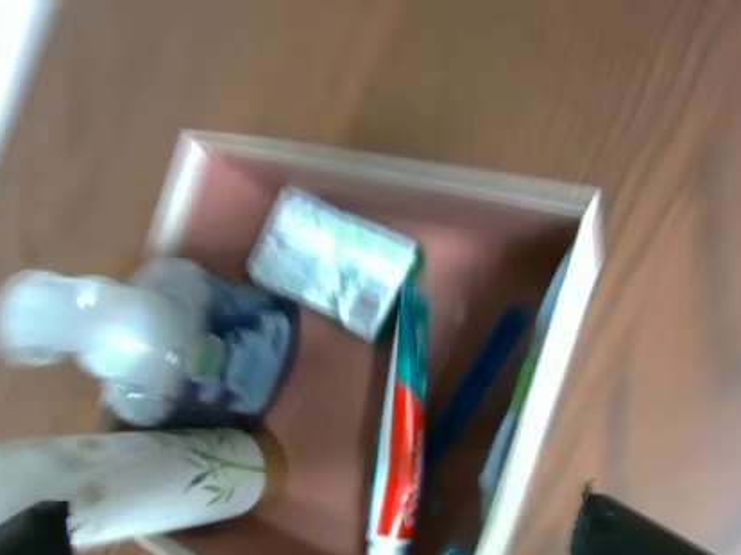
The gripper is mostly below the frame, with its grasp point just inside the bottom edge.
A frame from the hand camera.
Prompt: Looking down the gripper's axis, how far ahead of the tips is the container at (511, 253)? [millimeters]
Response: Approx. 208 mm

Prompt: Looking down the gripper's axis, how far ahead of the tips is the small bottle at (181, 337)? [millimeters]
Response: Approx. 156 mm

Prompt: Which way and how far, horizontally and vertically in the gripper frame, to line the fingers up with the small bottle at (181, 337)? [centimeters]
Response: Left: 5.6 cm; down: 4.6 cm

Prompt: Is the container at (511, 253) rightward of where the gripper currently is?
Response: Yes

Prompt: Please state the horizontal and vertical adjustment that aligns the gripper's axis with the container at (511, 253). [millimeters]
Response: Right: 101 mm; down: 25 mm

